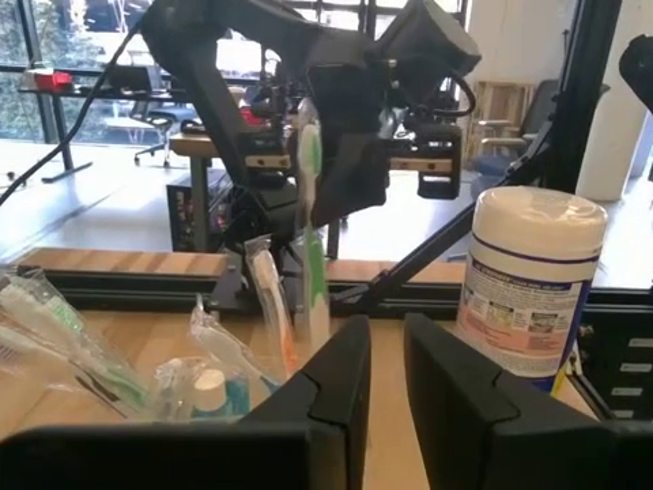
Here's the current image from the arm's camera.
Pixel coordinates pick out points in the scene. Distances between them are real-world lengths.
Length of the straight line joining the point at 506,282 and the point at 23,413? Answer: 447 mm
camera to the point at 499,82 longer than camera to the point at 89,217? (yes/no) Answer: yes
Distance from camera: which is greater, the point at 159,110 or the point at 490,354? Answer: the point at 159,110
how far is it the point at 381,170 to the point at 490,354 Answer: 189 mm
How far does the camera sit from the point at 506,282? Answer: 351 mm
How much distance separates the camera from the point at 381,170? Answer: 327 mm
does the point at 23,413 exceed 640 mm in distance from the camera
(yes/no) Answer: no
